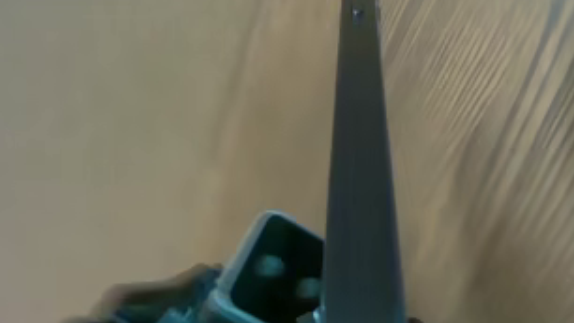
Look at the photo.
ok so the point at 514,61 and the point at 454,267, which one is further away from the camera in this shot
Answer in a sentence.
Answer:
Comparing the point at 454,267 and the point at 514,61, the more distant object is the point at 454,267.
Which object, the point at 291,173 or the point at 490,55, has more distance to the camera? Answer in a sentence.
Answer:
Measured from the camera, the farther of the point at 291,173 and the point at 490,55 is the point at 291,173.
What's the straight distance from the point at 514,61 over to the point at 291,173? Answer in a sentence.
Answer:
The estimated distance from the point at 291,173 to the point at 514,61 is 24.0 centimeters.
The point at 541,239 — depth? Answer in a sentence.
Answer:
In this image, the depth of the point at 541,239 is roughly 32.0 centimeters.
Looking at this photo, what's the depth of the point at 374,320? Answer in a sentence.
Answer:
Relative to the camera, the point at 374,320 sits at a depth of 6.9 centimeters.
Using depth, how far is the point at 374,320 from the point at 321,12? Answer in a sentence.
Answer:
The straight-line distance between the point at 374,320 and the point at 321,12 is 41.7 centimeters.
